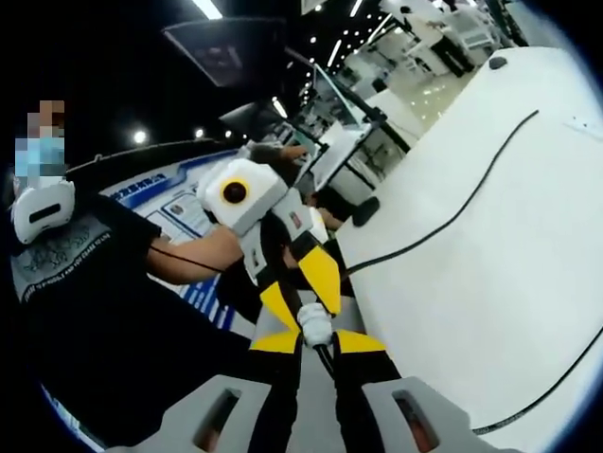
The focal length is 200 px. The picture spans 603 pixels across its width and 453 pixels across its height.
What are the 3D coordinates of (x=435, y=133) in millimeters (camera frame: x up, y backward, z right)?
(287, -455, 398)

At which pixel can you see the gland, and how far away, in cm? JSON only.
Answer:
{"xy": [315, 324], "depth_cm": 10.6}

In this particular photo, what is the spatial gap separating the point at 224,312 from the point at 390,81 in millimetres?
6130

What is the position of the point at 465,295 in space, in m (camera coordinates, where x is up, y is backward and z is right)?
(-0.088, -0.186, 0.215)

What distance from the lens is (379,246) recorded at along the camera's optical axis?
417 mm

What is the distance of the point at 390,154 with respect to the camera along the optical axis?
2234mm

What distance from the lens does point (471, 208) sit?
24.6cm

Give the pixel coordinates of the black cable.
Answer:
[327, 359]

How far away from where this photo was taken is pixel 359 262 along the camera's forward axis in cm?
44.2

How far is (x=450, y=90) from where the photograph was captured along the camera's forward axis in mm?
1806

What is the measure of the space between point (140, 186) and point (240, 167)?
2.350m

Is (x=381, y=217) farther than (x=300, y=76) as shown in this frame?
No

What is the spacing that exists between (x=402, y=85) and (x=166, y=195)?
5.254 meters

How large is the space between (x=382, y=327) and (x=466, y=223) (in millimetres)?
220

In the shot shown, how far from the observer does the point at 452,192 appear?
0.992 feet

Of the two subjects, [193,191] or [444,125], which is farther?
[193,191]

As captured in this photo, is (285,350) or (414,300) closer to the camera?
(285,350)

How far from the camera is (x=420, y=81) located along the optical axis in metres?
2.816

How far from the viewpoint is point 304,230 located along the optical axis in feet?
0.558
